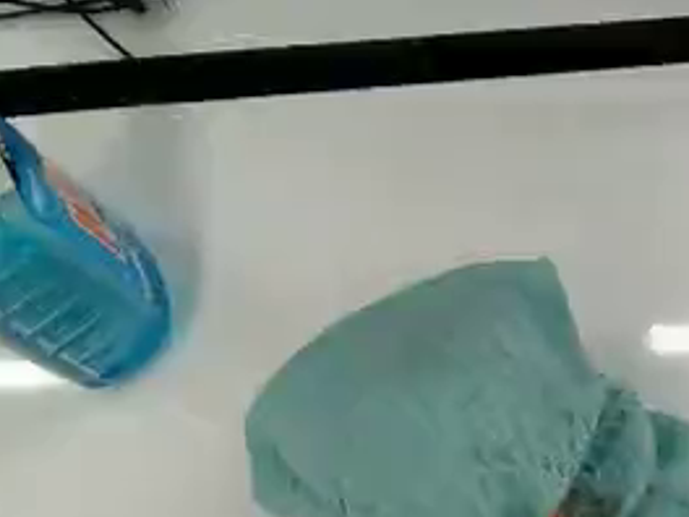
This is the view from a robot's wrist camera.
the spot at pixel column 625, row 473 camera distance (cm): 11.8
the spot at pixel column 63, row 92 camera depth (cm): 41.7
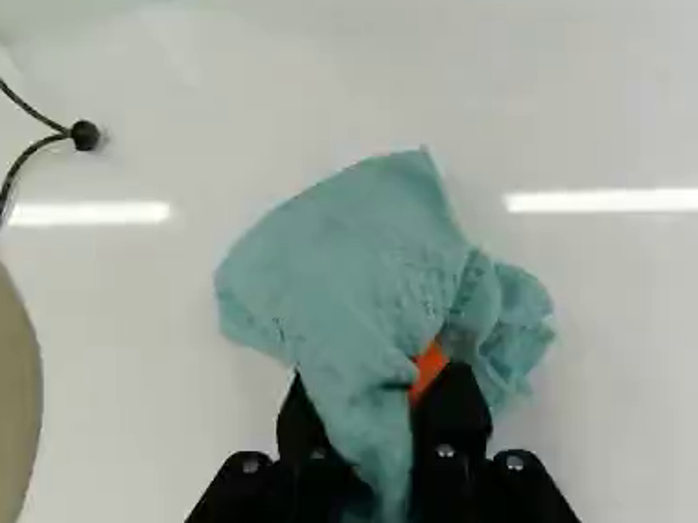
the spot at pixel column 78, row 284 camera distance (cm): 25.9
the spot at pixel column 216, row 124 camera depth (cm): 28.4
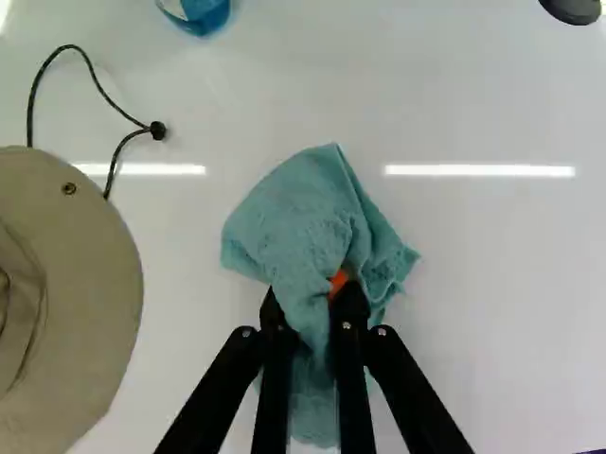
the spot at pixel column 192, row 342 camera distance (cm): 20.6
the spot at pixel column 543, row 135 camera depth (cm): 22.8
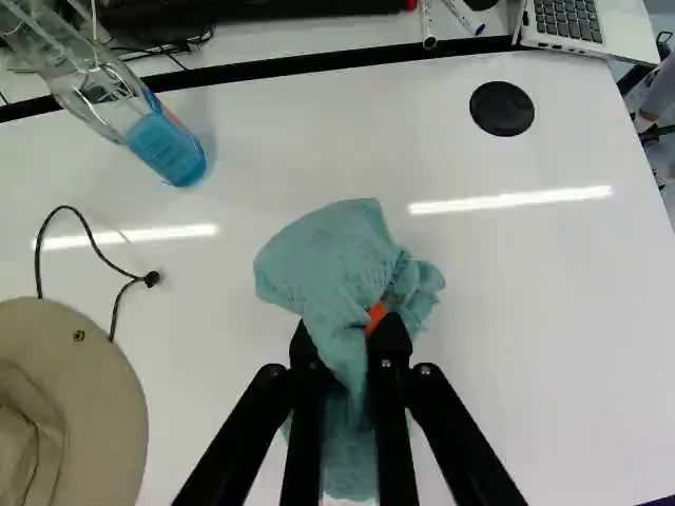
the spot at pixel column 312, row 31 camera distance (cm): 37.3
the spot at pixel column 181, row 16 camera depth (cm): 35.2
